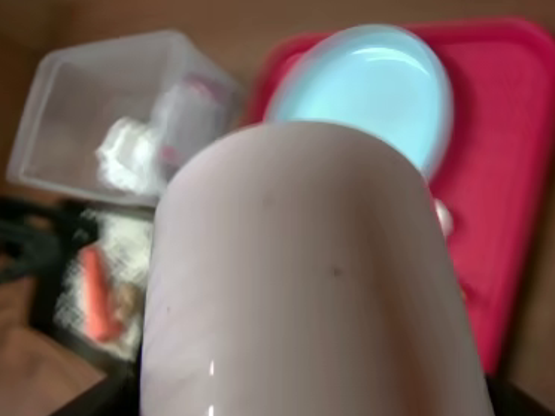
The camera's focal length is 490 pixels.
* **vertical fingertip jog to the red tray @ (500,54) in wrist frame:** up: 3.1 cm
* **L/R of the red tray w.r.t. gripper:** right
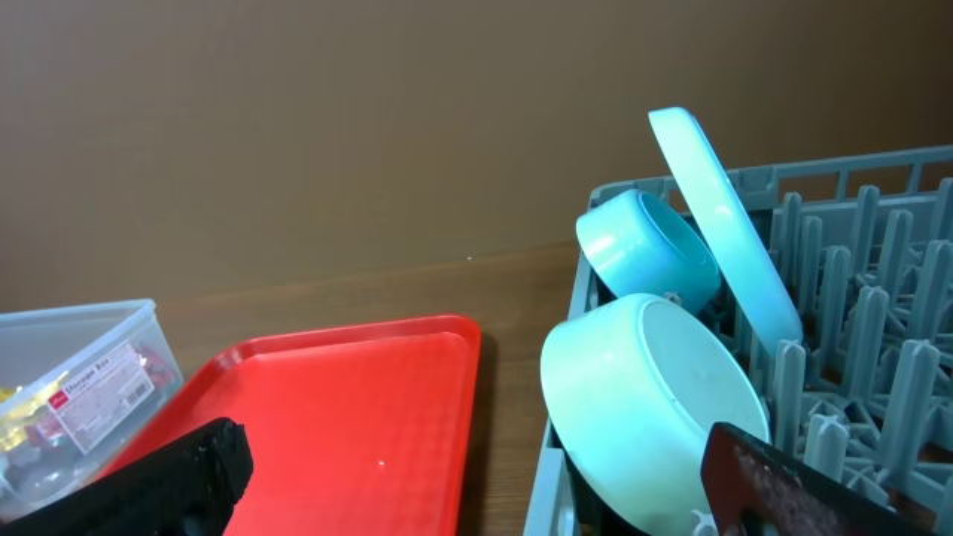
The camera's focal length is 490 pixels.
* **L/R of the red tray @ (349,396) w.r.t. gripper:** left
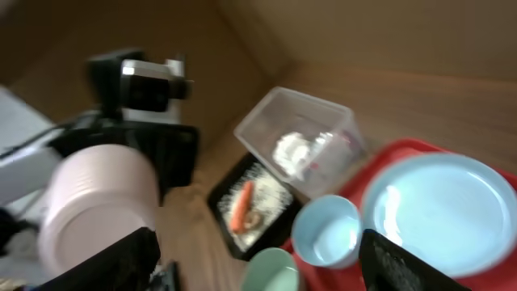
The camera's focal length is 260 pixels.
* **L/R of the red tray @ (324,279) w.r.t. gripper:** right
